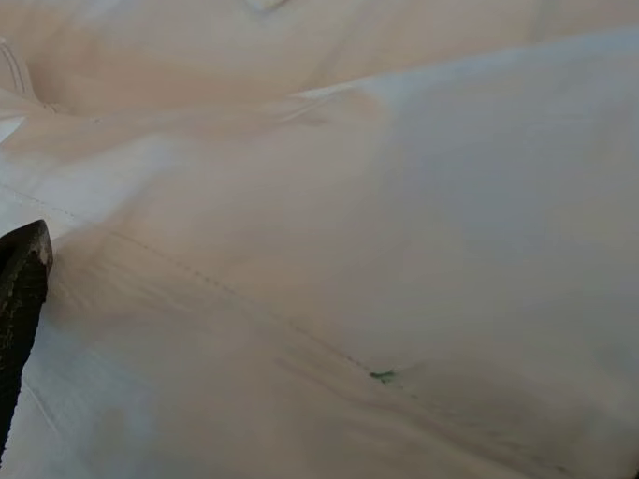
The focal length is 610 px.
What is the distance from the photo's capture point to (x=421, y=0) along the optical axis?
0.221 metres

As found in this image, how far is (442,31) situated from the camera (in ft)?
0.693

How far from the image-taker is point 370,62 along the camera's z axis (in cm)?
21.9

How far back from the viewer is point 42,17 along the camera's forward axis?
37.4 cm

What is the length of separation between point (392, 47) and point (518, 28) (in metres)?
0.040

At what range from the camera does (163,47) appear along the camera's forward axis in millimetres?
270

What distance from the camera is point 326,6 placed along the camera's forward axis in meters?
0.238

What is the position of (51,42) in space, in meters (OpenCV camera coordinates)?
(-0.158, -0.117, 0.348)

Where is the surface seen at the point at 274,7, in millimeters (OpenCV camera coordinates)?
(-18, -92, 247)

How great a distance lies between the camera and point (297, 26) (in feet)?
0.785

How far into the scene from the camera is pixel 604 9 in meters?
0.187

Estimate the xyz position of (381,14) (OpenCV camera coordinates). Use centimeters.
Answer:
(2.1, -8.0, 22.6)

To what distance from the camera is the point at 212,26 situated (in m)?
0.259

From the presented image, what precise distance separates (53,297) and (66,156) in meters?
0.045
